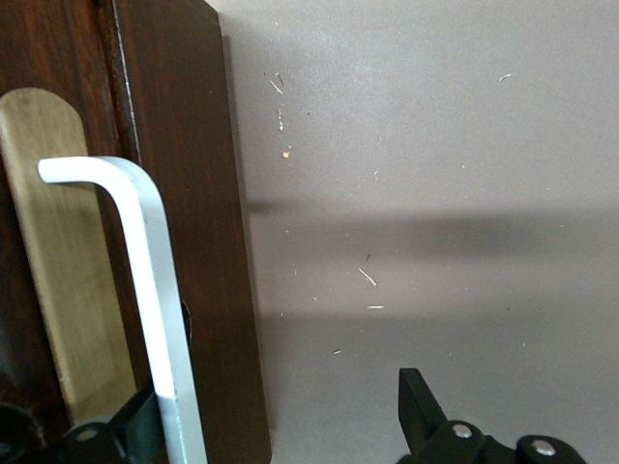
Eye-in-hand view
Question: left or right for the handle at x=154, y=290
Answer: left

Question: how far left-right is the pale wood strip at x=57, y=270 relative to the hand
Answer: 6.8 cm to the left

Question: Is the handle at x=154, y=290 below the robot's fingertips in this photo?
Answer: no

